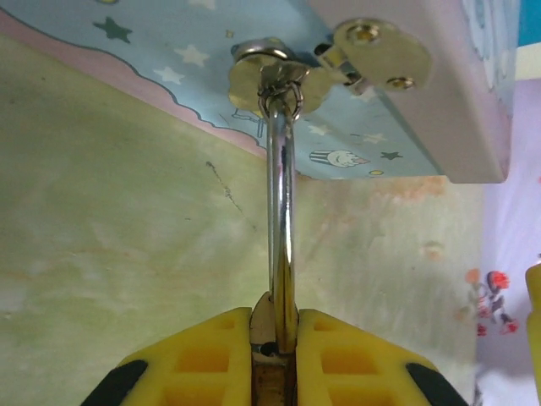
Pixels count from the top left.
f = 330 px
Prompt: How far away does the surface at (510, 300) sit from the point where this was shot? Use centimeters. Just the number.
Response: 55.7

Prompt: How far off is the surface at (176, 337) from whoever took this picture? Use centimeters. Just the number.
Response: 7.5

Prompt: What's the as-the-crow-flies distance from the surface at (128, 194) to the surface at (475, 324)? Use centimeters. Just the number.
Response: 58.9

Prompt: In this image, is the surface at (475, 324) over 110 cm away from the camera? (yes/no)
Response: No

